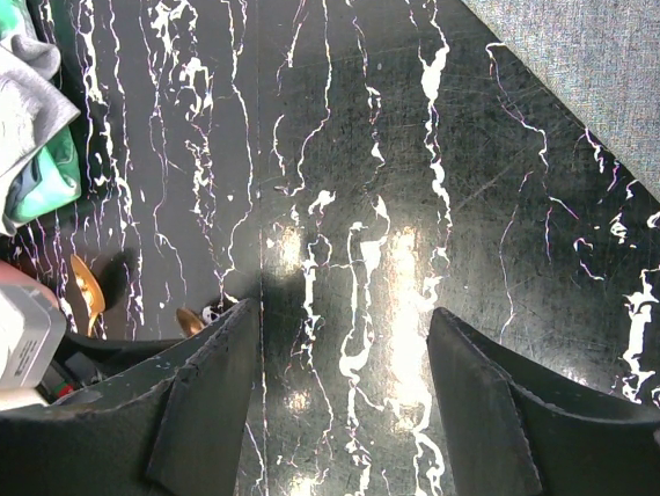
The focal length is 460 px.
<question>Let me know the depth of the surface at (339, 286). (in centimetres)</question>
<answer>about 29.7 centimetres</answer>
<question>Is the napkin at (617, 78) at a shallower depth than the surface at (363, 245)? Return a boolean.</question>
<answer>true</answer>
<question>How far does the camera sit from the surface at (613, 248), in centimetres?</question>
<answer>about 21.3 centimetres</answer>
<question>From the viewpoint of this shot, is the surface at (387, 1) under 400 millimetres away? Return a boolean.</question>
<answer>true</answer>
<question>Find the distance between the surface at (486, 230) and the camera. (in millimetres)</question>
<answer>about 244 millimetres</answer>
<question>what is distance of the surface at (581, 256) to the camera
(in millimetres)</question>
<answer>about 220 millimetres</answer>
